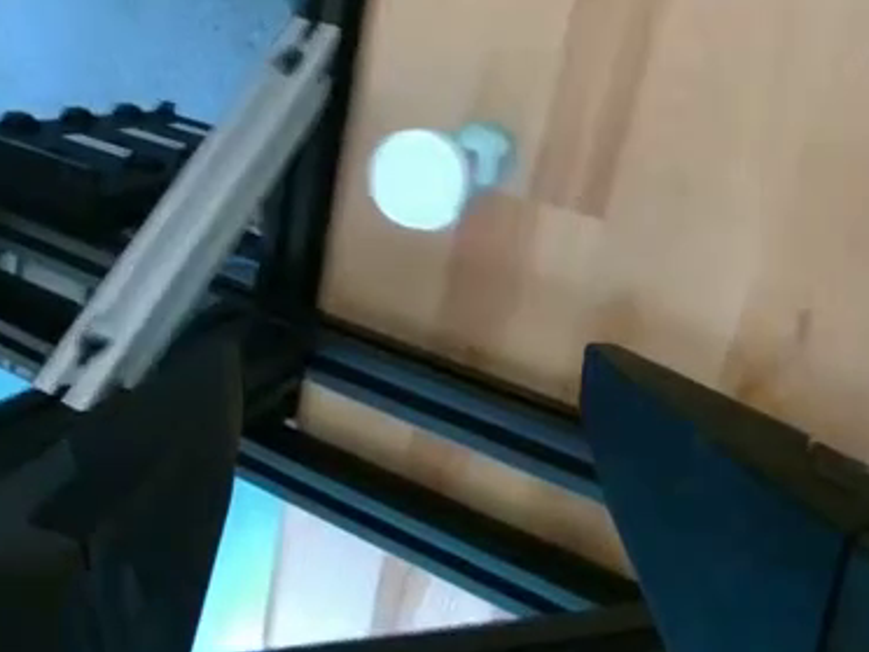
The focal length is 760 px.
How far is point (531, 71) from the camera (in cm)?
24.7
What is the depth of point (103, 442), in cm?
7.0
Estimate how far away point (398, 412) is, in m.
0.280
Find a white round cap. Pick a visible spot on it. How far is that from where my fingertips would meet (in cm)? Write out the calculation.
Where the fingertips would meet: pixel (429, 369), depth: about 10.9 cm
White round cap: pixel (416, 164), depth: about 20.4 cm
Ahead = object depth - fingertip depth = 20.4 - 10.9 = 9.5 cm
Right of the fingertips: about 0.6 cm
Down from the fingertips: about -3.9 cm
Total distance = sqrt(ahead^2 + right^2 + down^2) = sqrt(9.5^2 + 0.6^2 + (-3.9)^2) = 10.3 cm
